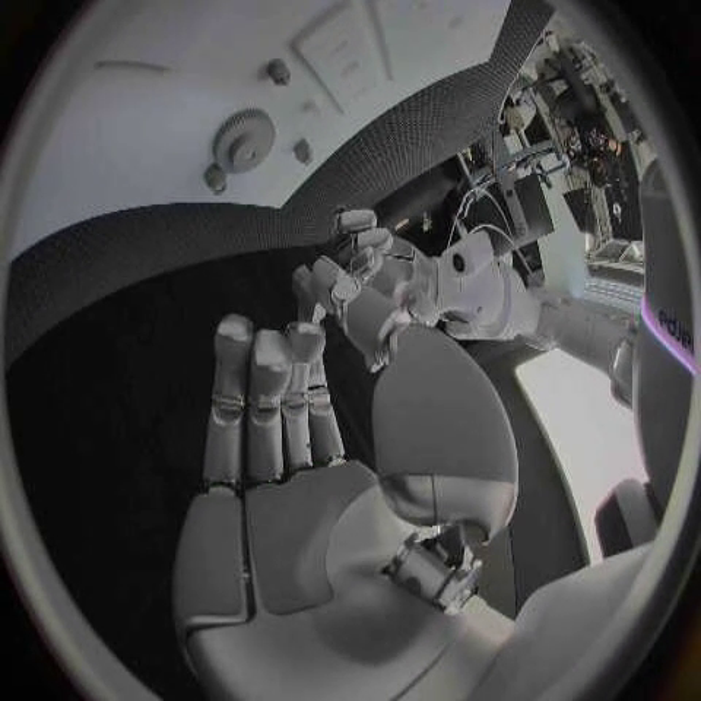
the surface at (247, 232) depth = 12 inches.
the surface at (322, 235) distance from lens = 25 inches.
farthest of the surface at (397, 162) and the surface at (332, 171) = The surface at (397, 162).
